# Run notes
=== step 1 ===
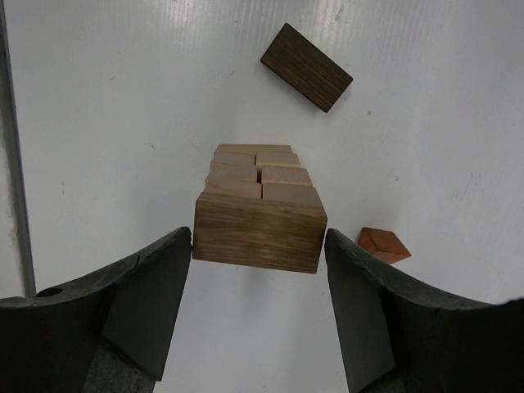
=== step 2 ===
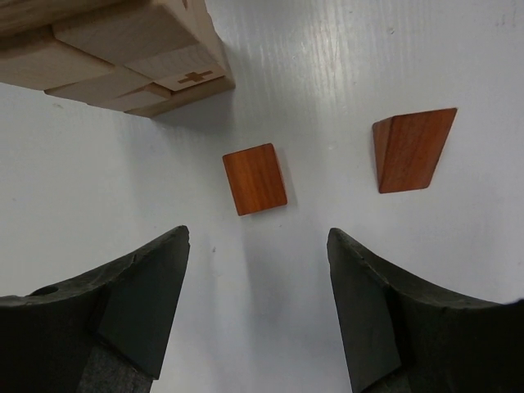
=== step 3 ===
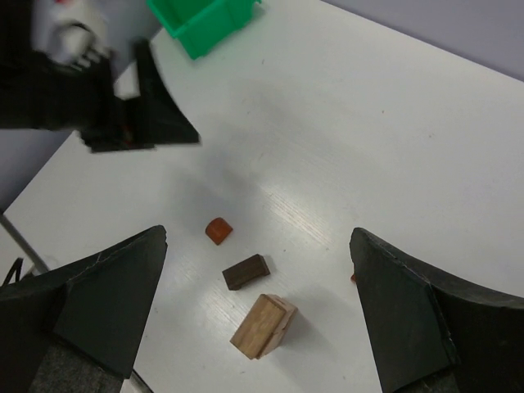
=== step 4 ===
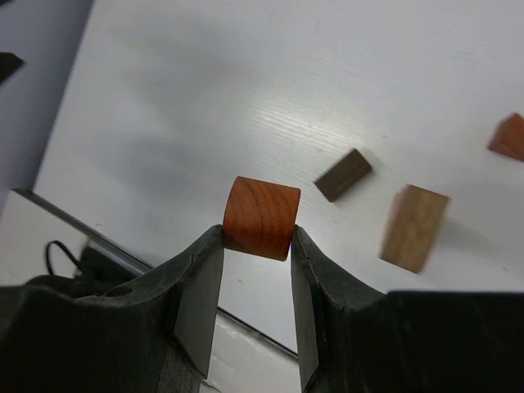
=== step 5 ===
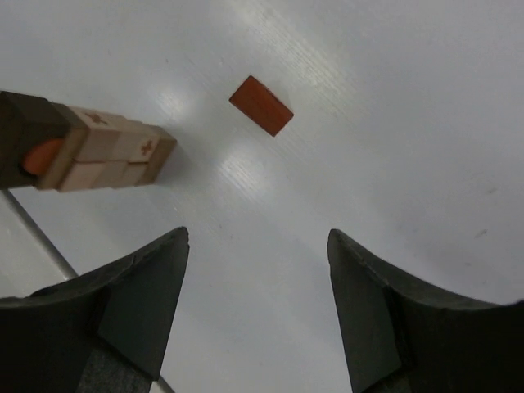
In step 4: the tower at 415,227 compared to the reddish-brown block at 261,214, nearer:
The reddish-brown block.
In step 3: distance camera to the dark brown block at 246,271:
46 centimeters.
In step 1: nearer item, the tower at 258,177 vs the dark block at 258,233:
The dark block.
